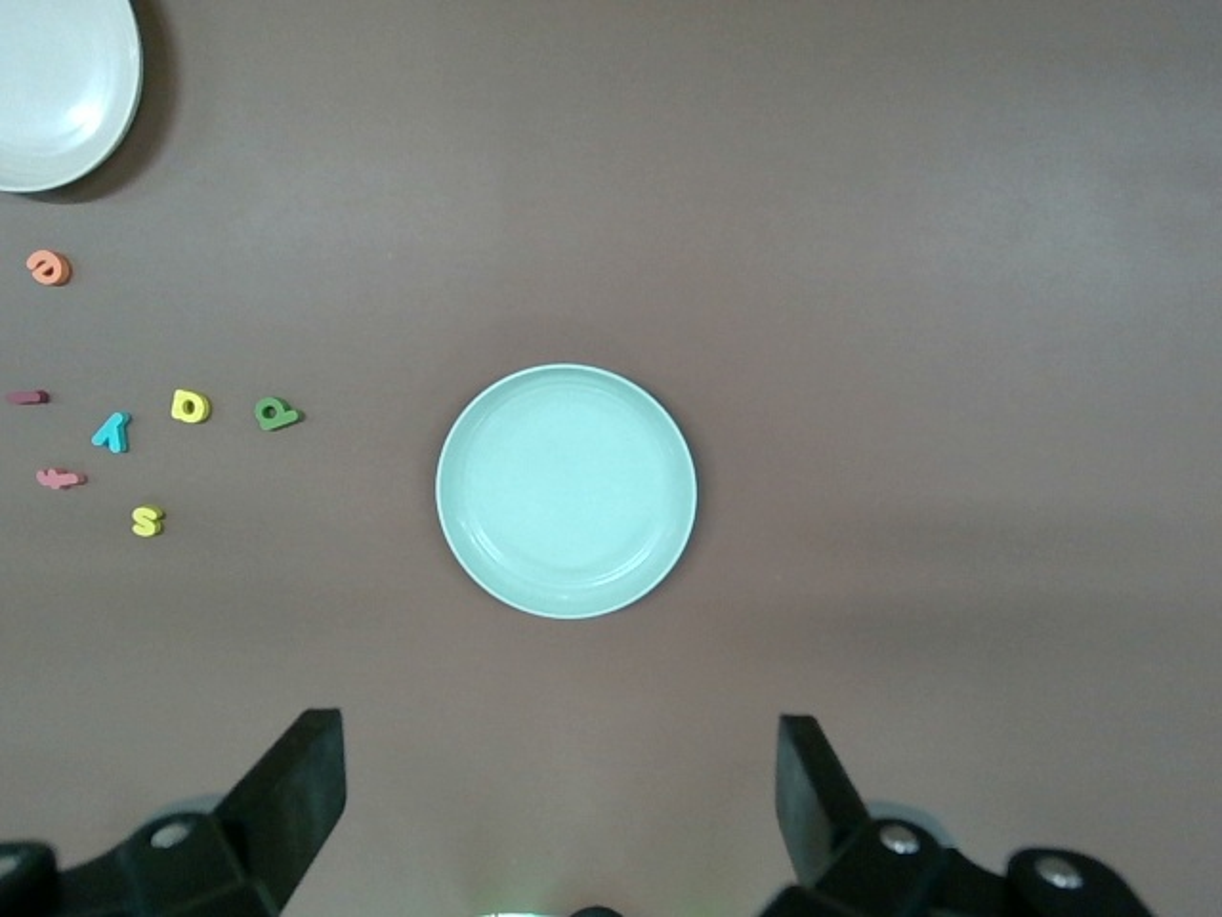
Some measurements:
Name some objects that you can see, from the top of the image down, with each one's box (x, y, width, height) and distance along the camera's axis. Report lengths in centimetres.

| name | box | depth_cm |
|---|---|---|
| white plate | [0, 0, 141, 193] | 53.9 |
| turquoise plate | [437, 365, 260, 254] | 58.5 |
| yellow letter | [172, 390, 38, 34] | 58.9 |
| blue letter | [92, 413, 40, 42] | 58.7 |
| yellow letter | [132, 504, 32, 35] | 59.9 |

